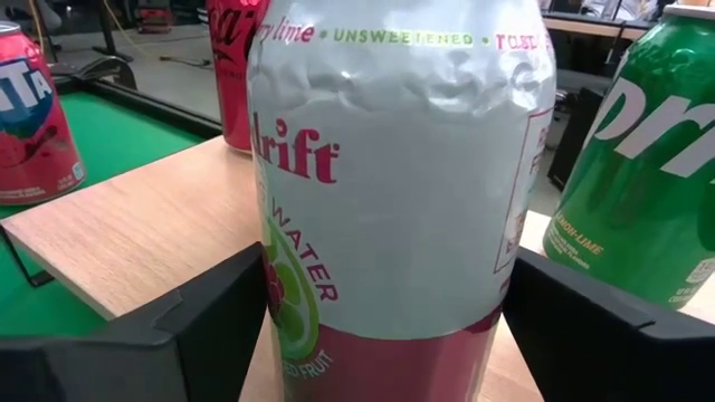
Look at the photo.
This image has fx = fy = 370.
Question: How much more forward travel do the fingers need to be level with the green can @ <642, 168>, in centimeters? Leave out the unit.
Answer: 3.7

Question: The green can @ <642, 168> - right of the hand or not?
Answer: yes

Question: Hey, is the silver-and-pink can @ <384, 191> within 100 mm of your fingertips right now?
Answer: yes

